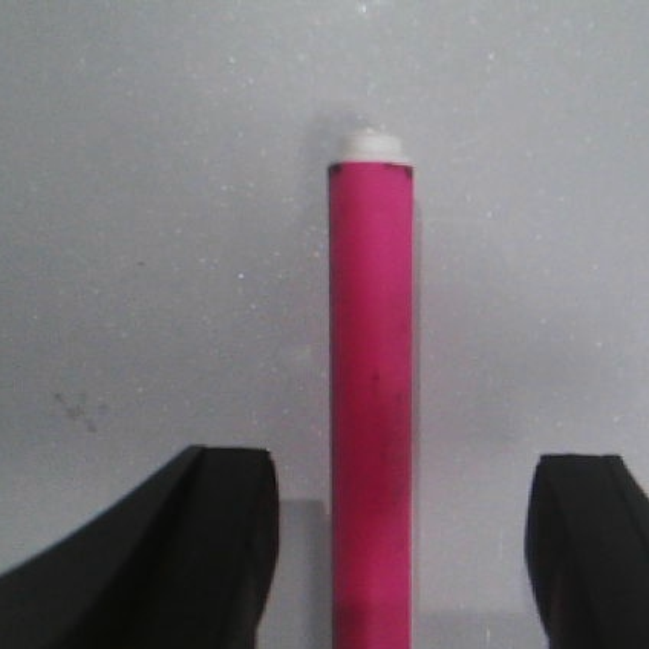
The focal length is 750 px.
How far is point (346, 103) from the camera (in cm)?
13.8
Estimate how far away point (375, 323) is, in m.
0.127
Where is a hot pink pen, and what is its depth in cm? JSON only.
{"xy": [371, 187], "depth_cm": 12.4}
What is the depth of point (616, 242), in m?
0.138
